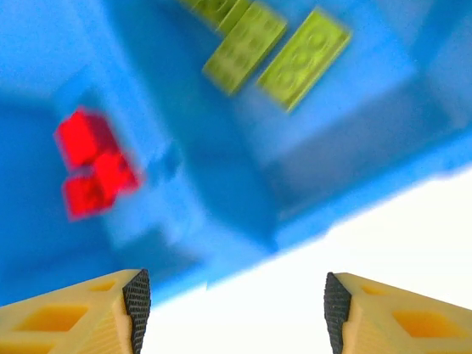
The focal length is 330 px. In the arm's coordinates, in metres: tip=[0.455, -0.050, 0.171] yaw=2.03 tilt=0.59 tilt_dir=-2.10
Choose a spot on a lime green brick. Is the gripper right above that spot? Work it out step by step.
Lime green brick: at (320, 40)
Spot straight below the gripper: (298, 230)
Gap right in the image ≈ 0.008 m
Gap up in the image ≈ 0.123 m
Image right, in the arm's axes = (cos(yaw), sin(yaw)) = (cos(2.03), sin(2.03)) = (-0.443, 0.896)
Image up, in the arm's axes = (-sin(yaw), cos(yaw)) = (-0.896, -0.443)
Move = gap right × image right + gap up × image up = 0.008 × (-0.443, 0.896) + 0.123 × (-0.896, -0.443) = (-0.114, -0.047) m
Goal = tip + move = (0.455, -0.050) + (-0.114, -0.047) = (0.341, -0.097) m
Length of the move = √((-0.114)² + (-0.047)²) = 0.123 m
Lined up (within 0.02 m)? 0.123 ≥ 0.02, so no
